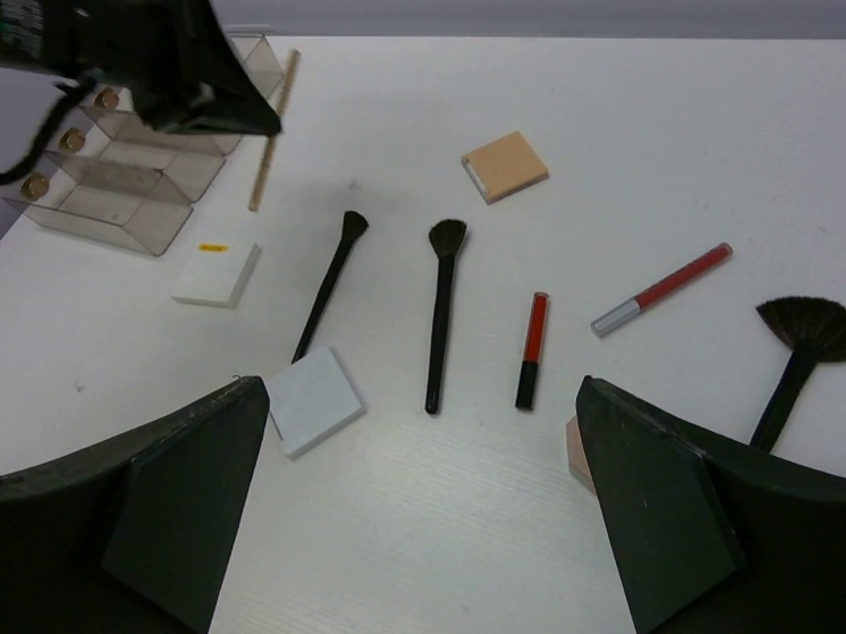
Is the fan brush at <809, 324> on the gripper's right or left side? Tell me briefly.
right

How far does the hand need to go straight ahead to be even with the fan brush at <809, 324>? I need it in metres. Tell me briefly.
Something like 0.163 m.

